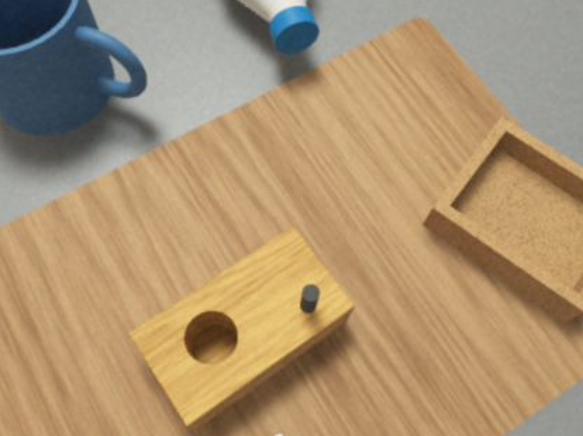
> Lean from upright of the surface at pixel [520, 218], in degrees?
about 90 deg
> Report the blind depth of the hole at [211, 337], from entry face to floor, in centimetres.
about 3.4 cm
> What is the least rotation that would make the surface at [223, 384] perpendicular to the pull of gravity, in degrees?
about 0 deg
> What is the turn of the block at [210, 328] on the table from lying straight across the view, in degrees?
about 36 deg
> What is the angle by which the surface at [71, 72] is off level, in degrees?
about 90 deg
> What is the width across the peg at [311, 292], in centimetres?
about 0.9 cm
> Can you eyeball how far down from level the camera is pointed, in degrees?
about 67 deg
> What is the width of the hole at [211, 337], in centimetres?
about 2.8 cm
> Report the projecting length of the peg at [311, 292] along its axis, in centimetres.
about 2.5 cm
